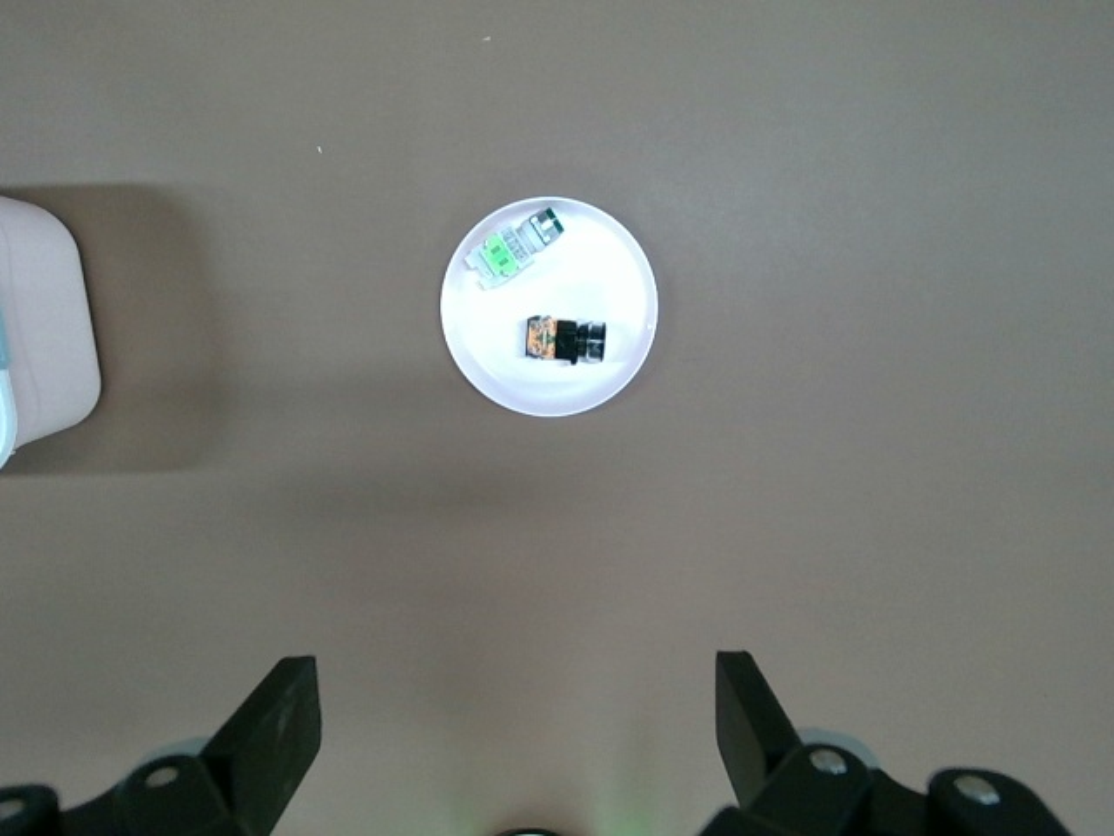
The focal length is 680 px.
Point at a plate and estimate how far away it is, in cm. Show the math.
Position in the image: (594, 277)
Opposite edges: (549, 197), (549, 415)
Apparent size = 415 − 197 = 218 px
Actual size ≈ 18.5 cm
Depth = focal length × actual size / apparent size = 680 × 18.5 / 218 = 57.7 cm
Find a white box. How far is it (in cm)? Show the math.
Position in the image: (53, 375)
Opposite edges: (50, 215), (50, 434)
Apparent size = 434 − 215 = 219 px
Actual size ≈ 18.4 cm
Depth = focal length × actual size / apparent size = 680 × 18.4 / 219 = 57.1 cm
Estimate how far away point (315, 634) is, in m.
0.66
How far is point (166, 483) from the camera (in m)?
0.63
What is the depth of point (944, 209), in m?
0.56
